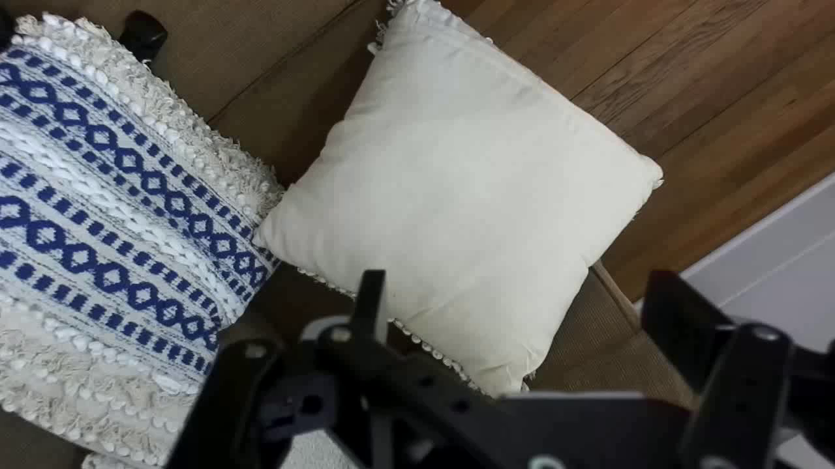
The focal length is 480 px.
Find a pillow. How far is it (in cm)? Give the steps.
Position in the image: (471, 189)
Opposite edges: (343, 120), (584, 277)
Apparent size = sqrt((584 - 343)^2 + (277 - 120)^2) = 288 px
Real size ≈ 40.9 cm
Distance = focal length * real size / apparent size = 480 * 40.9 / 288 = 68.2 cm
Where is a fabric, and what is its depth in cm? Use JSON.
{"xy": [137, 199], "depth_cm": 65.2}
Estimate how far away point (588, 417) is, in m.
0.091
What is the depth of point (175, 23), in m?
0.718
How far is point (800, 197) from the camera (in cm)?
138.8
